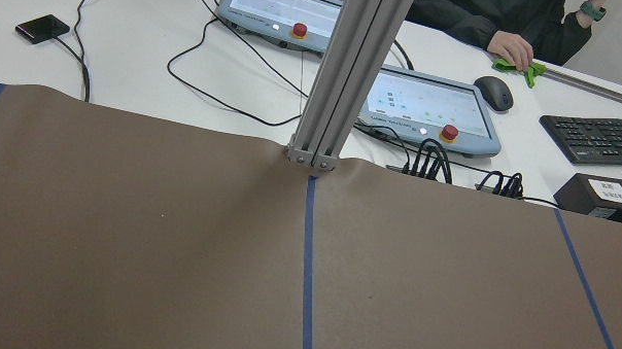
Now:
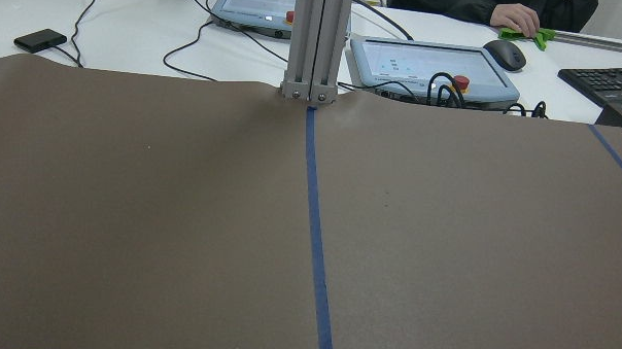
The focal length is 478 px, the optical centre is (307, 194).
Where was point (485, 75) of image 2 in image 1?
[473, 121]
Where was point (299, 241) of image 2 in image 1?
[292, 334]
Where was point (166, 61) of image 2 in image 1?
[170, 68]
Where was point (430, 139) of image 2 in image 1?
[415, 220]
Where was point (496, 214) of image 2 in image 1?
[461, 311]
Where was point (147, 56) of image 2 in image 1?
[152, 60]
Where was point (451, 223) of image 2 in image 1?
[422, 320]
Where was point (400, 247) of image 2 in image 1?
[376, 344]
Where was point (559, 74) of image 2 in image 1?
[541, 120]
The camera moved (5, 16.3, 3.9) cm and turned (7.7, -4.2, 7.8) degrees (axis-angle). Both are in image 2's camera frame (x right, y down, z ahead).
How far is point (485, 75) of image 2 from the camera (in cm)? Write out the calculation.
In image 1: (473, 121)
Lens distortion: small
With the camera's turn undone = (473, 121) rotated by (-7.7, 4.2, -7.8) degrees = (503, 160)
Disparity in y = 160 - 75 = 85 px
Pixels from centre = 160 - 194 = -34 px
Depth = (focal length * move down - pixels from centre * move ahead) / disparity = (478 * 16.3 - (-34) * 3.9) / 85 = (7791.4 - (-132.6)) / 85 = 7924 / 85 = 93.2 cm
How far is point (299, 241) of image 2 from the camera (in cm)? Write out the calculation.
In image 1: (292, 334)
Lens distortion: small
With the camera's turn undone = (292, 334) rotated by (-7.7, 4.2, -7.8) degrees = (352, 406)
Disparity in y = 406 - 241 = 165 px
Pixels from centre = 406 - 194 = 212 px
Depth = (focal length * move down - pixels from centre * move ahead) / disparity = (478 * 16.3 - 212 * 3.9) / 165 = (7791.4 - 826.8) / 165 = 6964.6 / 165 = 42.2 cm
